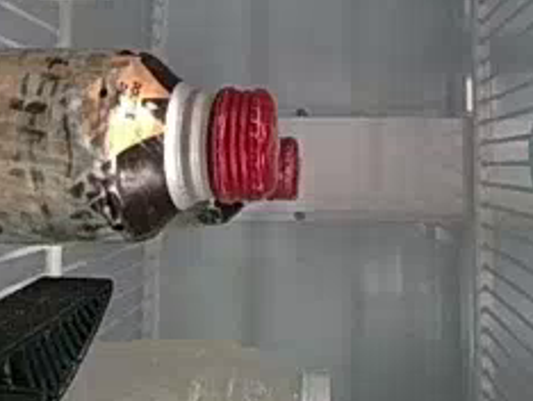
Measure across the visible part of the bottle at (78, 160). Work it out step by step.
True size: about 5.9 cm
Edges: (78, 51), (78, 240)
Size in pixels = 240 - 51 = 189 px
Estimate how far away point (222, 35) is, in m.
0.461
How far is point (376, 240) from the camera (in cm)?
44.1
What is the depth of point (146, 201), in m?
0.149
